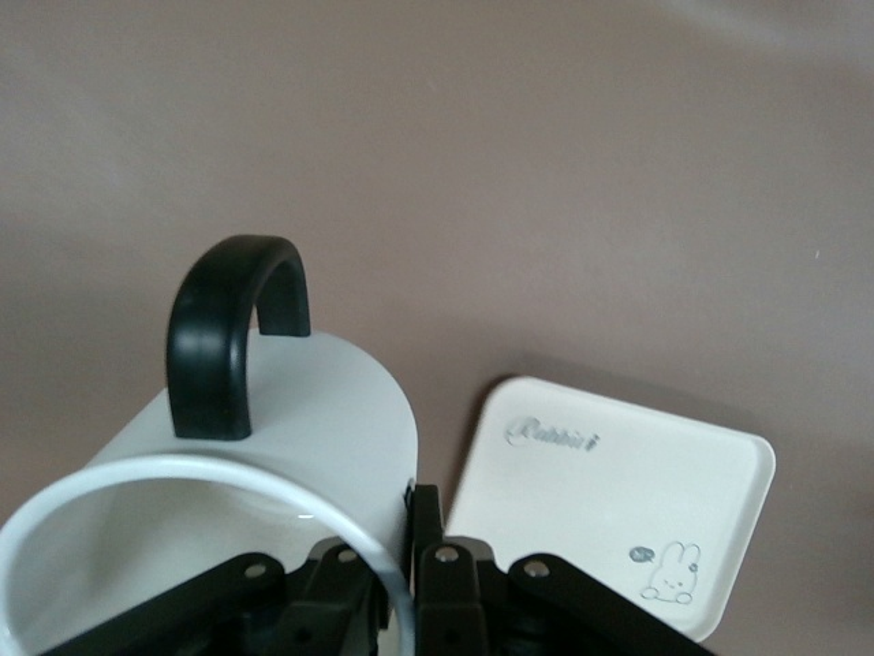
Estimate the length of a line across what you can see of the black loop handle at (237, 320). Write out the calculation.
True size ≈ 4.3 cm
Endpoints: (237, 235), (237, 439)
Size in the image = 439 − 235 = 204 px
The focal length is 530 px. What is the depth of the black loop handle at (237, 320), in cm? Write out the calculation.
Depth = focal length × true size / size in the image = 530 × 4.3 / 204 = 11.2 cm
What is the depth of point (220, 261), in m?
0.105
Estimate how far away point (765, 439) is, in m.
0.512
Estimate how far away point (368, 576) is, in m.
0.111
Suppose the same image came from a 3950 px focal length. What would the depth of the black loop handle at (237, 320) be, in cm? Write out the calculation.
Depth = focal length × true size / size in the image = 3950 × 4.3 / 204 = 83.3 cm
